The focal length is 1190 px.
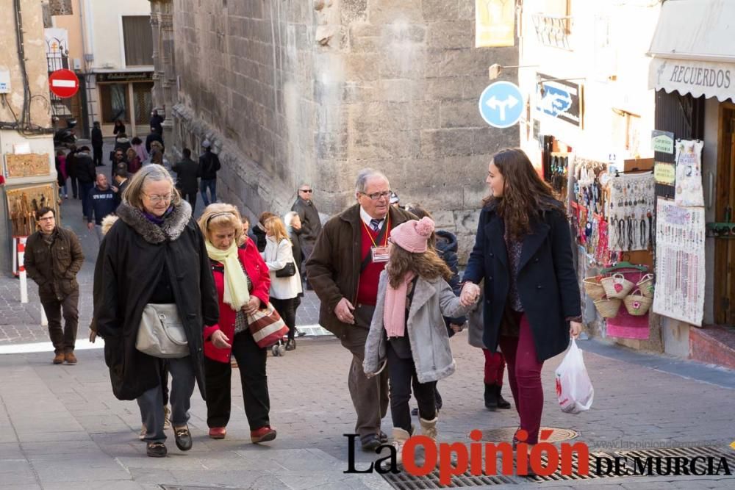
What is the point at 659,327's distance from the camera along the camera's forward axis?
33.8ft

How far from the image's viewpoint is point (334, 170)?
1614cm

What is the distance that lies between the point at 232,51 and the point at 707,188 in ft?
51.1

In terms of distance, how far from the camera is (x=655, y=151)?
10.1 meters

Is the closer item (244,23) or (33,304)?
(33,304)

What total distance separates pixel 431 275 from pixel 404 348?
1.32 ft

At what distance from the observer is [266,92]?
2022 centimetres

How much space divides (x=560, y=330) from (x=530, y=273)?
1.06 ft

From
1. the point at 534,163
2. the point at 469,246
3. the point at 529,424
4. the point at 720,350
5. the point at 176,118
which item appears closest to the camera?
the point at 529,424

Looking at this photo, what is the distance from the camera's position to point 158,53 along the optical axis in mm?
37062

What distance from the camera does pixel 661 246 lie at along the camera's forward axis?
32.8ft

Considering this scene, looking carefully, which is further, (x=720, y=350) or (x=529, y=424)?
(x=720, y=350)

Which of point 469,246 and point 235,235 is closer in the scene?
point 235,235

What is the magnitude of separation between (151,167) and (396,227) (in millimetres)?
1323

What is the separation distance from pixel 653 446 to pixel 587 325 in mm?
5567

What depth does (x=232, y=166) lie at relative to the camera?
79.1 ft

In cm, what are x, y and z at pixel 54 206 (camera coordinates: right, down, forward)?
(-518, -63, 1962)

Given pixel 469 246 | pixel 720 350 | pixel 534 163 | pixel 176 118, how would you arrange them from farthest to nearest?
pixel 176 118 > pixel 469 246 > pixel 534 163 > pixel 720 350

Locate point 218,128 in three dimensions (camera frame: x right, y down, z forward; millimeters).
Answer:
(-3417, -2683, 27219)

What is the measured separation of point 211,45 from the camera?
87.7 ft

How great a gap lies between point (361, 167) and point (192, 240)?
32.6 ft

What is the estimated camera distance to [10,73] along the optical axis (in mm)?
18875

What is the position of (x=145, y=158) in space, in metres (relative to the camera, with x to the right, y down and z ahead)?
(-6.43, -2.52, 34.41)
